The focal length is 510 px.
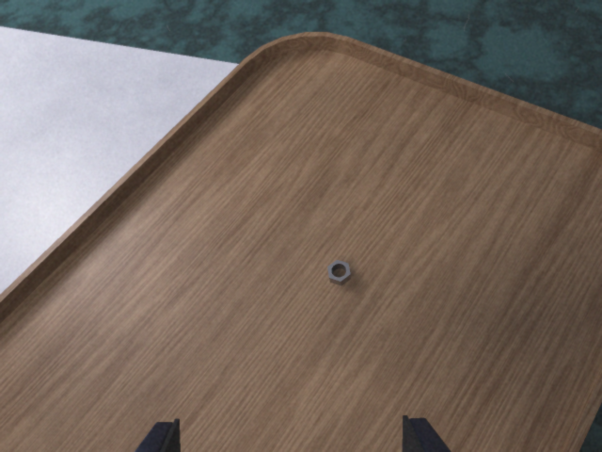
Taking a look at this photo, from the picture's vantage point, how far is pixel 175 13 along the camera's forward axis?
36.4 cm

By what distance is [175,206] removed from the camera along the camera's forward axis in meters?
0.268

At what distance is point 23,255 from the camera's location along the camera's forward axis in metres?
0.268

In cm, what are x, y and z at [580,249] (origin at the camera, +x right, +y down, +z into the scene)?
(12.3, 1.0, 22.4)

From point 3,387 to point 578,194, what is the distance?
0.276 metres

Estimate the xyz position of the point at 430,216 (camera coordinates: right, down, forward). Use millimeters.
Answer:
(62, -5, 244)

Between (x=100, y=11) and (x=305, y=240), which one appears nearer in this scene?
(x=305, y=240)

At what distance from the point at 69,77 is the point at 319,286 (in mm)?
232

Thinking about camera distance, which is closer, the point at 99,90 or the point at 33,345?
the point at 33,345

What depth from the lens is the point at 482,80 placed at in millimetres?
291

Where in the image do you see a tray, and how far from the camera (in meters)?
[258, 304], 0.232 meters

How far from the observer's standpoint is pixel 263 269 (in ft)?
0.790

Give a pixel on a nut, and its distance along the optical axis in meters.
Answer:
[338,266], 0.233 meters

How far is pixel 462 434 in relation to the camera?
193 millimetres

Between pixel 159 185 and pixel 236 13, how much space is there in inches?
5.92

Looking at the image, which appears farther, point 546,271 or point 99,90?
point 99,90

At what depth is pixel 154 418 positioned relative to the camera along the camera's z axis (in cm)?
21.2

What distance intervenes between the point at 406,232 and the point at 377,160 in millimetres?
45

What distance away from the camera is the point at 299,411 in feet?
0.673
